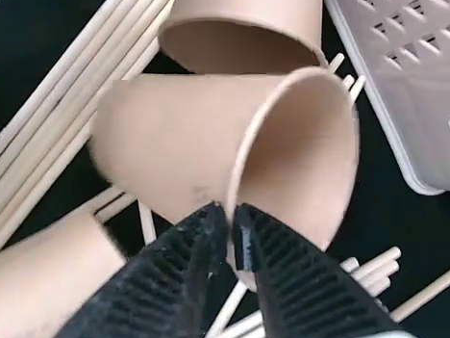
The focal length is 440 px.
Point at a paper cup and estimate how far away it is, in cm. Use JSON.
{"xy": [245, 15], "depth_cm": 17.5}
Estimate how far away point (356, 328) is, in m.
0.087
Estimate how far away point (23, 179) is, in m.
0.211
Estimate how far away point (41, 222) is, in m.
0.214
